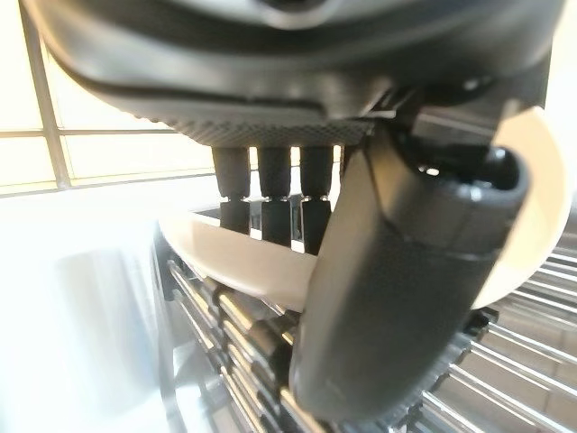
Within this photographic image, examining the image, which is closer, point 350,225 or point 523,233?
point 350,225

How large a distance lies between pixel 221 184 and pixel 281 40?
0.093 metres

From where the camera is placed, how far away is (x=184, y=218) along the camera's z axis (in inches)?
4.62

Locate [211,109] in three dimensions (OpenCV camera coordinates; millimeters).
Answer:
(-22, -29, 65)

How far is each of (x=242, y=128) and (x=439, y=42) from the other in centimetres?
5.7

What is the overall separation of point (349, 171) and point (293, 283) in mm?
41

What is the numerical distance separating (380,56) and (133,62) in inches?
1.72

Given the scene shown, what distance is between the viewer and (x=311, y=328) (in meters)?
0.071

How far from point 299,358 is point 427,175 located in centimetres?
5.8

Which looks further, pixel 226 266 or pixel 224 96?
pixel 226 266

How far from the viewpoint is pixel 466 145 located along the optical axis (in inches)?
2.02

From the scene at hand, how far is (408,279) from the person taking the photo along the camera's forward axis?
5.5cm

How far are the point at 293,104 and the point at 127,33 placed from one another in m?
0.030

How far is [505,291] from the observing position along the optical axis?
0.151 metres

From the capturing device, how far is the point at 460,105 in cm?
5.0

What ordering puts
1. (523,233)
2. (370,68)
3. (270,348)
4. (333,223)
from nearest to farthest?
1. (370,68)
2. (333,223)
3. (270,348)
4. (523,233)

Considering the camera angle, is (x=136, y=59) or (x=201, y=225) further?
(x=201, y=225)

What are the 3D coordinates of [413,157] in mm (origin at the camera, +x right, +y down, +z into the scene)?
(20, -13, 50)

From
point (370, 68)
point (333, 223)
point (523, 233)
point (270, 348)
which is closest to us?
point (370, 68)

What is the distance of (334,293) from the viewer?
2.47 inches

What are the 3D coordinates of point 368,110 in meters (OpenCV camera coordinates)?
(0.013, -0.024, 0.056)

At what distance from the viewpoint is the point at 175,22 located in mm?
40

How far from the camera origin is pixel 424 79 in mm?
47
